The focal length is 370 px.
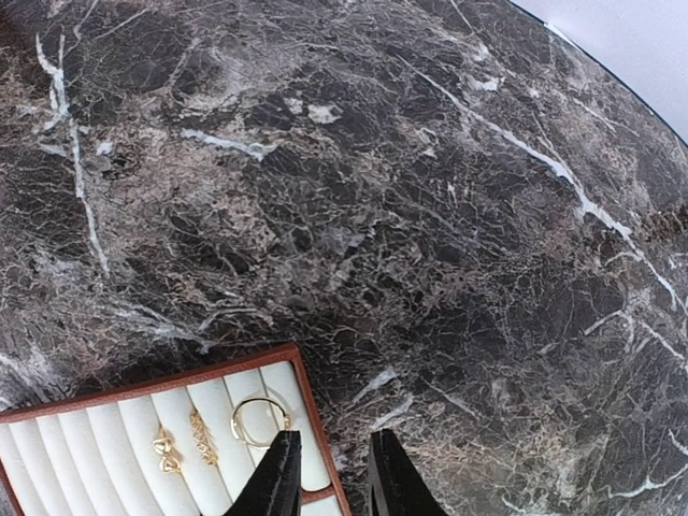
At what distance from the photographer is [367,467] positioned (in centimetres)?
15.1

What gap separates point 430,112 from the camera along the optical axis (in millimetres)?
182

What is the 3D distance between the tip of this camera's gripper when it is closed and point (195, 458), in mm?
63

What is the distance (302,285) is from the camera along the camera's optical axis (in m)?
0.158

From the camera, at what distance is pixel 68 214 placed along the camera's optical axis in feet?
0.467

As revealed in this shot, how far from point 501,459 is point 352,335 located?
0.357 ft

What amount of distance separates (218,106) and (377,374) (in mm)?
146

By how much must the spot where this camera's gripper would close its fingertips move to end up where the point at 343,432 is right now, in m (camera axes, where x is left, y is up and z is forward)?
(-0.004, -0.025, 0.058)

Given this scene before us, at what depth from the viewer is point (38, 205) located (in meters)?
0.140

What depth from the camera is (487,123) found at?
7.43 inches

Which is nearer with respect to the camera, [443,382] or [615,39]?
[443,382]

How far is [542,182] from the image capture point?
190mm

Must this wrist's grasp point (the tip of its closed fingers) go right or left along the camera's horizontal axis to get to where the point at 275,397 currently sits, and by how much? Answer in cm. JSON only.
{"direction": "left", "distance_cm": 2.2}

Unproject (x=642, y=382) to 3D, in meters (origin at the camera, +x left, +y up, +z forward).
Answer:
(-0.219, -0.087, 0.188)

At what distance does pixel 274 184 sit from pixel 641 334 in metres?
0.259

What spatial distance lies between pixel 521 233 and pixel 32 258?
25.1 cm

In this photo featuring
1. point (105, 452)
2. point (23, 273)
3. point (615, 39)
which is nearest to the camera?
point (105, 452)

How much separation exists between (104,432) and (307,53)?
202 millimetres

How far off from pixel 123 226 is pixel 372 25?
6.83 inches

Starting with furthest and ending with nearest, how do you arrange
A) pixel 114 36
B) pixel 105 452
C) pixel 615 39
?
pixel 615 39 > pixel 114 36 > pixel 105 452

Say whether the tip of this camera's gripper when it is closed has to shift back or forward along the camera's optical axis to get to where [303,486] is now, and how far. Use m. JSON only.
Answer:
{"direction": "forward", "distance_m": 0.031}

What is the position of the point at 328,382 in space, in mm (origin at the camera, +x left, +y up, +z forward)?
(2, -53, 154)

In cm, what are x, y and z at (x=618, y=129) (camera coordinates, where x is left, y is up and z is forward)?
(-22.2, 10.1, 21.6)

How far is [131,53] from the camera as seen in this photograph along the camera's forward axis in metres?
0.158

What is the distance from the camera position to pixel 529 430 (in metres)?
0.167

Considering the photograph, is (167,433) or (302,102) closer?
(167,433)

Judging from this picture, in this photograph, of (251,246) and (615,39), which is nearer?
(251,246)
